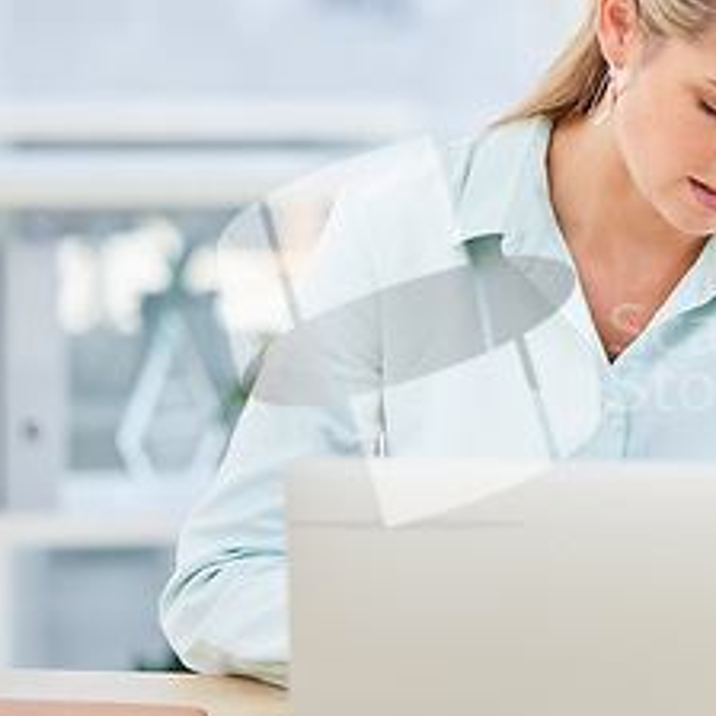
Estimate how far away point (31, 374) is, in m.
4.112
